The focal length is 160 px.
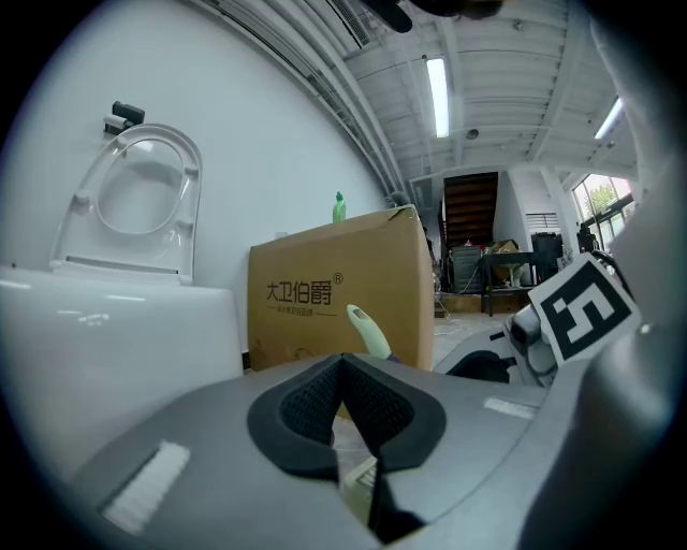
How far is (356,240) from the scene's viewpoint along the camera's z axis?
45.3 cm

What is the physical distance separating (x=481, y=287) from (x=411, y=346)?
270.9cm

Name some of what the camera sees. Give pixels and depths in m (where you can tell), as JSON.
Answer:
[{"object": "green bottle", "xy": [339, 206], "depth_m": 0.672}, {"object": "bright window", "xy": [601, 199]}, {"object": "plain white wall", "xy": [268, 129], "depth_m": 0.864}, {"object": "strip light", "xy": [437, 97]}]

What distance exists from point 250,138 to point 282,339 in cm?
116.5

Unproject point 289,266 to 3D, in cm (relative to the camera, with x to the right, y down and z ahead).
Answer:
(-19.8, -2.4, 58.5)

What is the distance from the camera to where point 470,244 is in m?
2.58

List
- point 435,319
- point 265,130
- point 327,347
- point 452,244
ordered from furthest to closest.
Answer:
point 452,244 > point 435,319 > point 265,130 > point 327,347

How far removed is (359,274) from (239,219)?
717 mm

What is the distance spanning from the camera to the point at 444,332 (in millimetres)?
1315

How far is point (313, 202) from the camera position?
4.251ft

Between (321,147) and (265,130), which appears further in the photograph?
(321,147)

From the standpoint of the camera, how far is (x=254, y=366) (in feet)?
2.30

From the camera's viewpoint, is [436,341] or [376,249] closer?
[376,249]

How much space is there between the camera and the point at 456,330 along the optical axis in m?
1.33

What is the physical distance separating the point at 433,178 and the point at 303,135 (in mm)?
2741

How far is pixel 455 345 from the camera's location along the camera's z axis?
0.97 m

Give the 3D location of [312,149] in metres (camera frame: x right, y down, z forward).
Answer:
(-0.278, -1.157, 1.292)

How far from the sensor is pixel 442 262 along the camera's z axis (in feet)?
11.61
